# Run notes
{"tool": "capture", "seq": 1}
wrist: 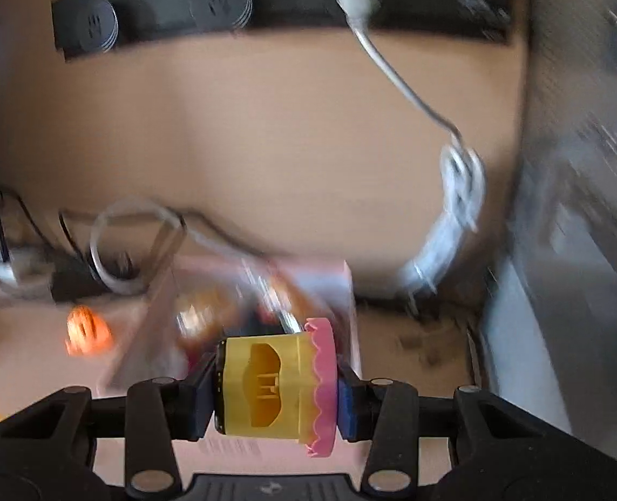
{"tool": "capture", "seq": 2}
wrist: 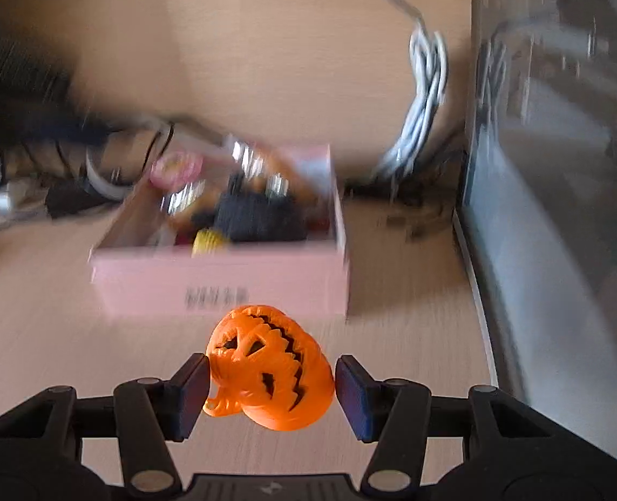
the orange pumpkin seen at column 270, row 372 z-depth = 118 mm
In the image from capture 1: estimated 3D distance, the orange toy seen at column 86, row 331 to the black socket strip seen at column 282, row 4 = 389 mm
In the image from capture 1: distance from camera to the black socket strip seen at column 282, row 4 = 323 mm
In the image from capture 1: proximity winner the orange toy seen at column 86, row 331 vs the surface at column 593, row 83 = The surface at column 593, row 83
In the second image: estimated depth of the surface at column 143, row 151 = 510 mm
